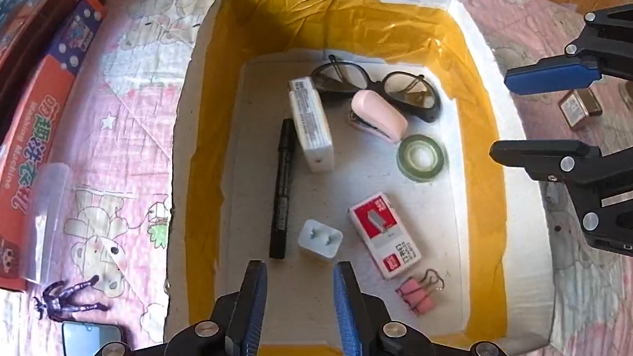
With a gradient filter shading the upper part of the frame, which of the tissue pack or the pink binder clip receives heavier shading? the tissue pack
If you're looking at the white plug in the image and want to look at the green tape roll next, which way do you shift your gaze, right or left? right
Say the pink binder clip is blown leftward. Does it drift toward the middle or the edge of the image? the middle
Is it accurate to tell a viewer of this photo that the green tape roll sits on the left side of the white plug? no
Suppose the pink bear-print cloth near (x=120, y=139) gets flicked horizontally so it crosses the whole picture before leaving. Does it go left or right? right
